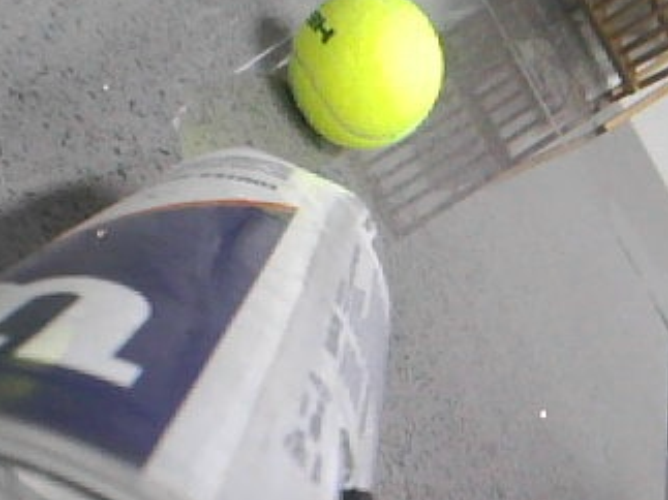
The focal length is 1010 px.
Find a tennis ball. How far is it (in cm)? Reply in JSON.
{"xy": [369, 65], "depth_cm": 40.7}
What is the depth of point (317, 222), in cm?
19.2
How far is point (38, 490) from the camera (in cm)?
16.5
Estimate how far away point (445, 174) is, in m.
0.577
